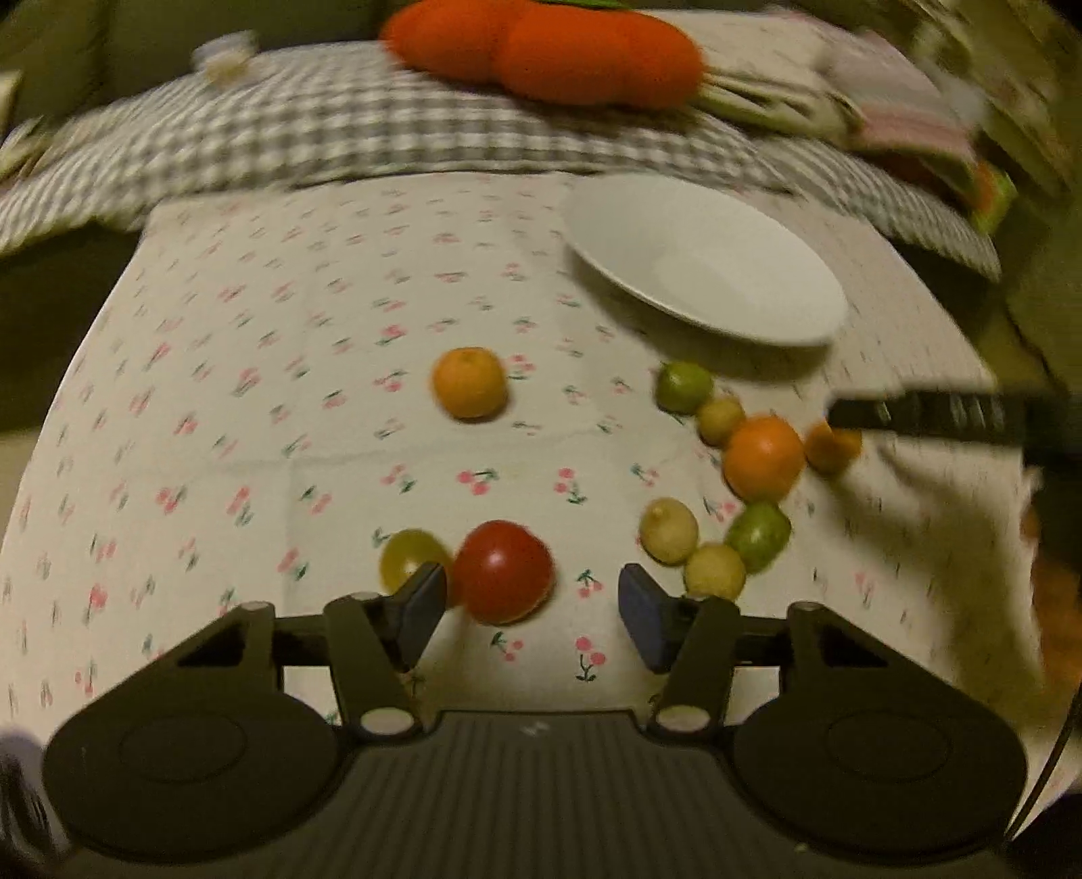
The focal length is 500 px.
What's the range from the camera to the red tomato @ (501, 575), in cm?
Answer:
17.6cm
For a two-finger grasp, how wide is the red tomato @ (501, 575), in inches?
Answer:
1.4in
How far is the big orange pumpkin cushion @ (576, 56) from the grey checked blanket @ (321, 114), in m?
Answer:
0.238m
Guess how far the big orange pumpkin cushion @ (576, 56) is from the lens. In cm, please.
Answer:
35.0cm
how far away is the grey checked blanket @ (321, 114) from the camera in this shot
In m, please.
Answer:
0.353m
